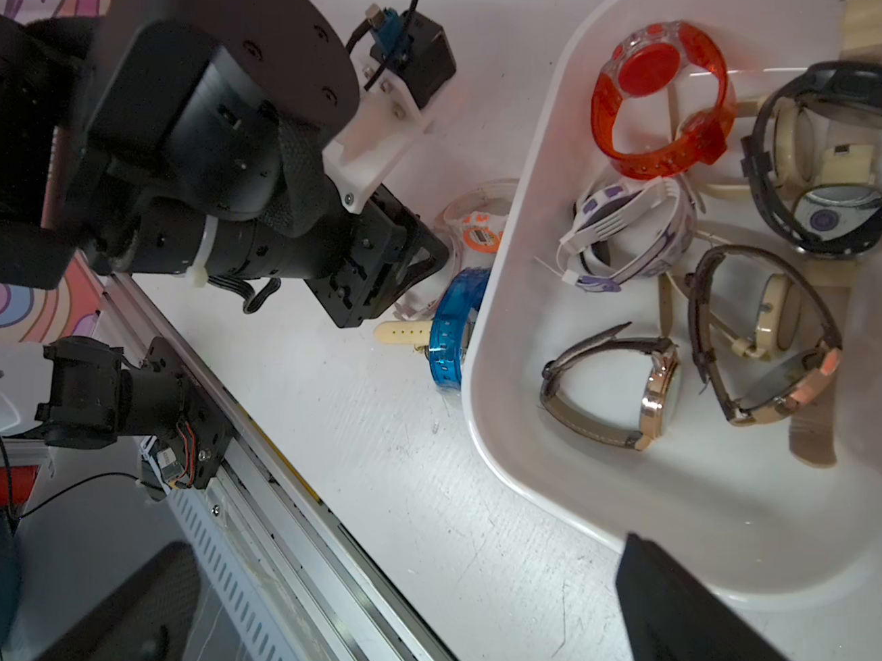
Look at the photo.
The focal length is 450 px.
Q1. To center the watch at pixel <662, 48> on the gripper's axis, what sideways and vertical motion is required? [centimeters]
A1. right: 13.0 centimeters and up: 9.5 centimeters

Q2. Would a 9.1 centimeters advance of the TCP along its approach vector fall short of the white storage box at pixel <784, 532>? Write 1 for yes and 0 for no.
A2. 0

Q3. From the wrist camera view, is the white storage box at pixel <784, 532> on the gripper's left side? Write 1 for yes and 0 for no.
A3. 0

